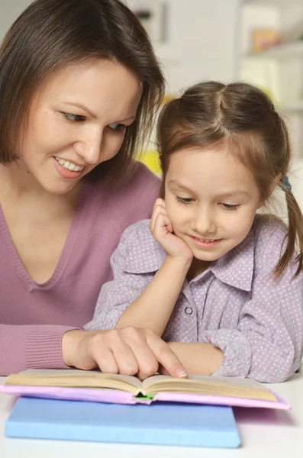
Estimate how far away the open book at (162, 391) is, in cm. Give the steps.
Edge pixels: (0, 386), (284, 400)
Real size: about 25.7 cm
Apparent size = sqrt((284 - 0)^2 + (400 - 386)^2) = 284 px
Focal length: about 1100 px
Distance = focal length * real size / apparent size = 1100 * 25.7 / 284 = 99.5 cm
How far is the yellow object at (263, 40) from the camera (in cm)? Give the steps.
Edge pixels: (250, 40), (279, 40)
Real size: about 14.3 cm
Apparent size = 279 - 250 = 29 px
Distance = focal length * real size / apparent size = 1100 * 14.3 / 29 = 542.4 cm
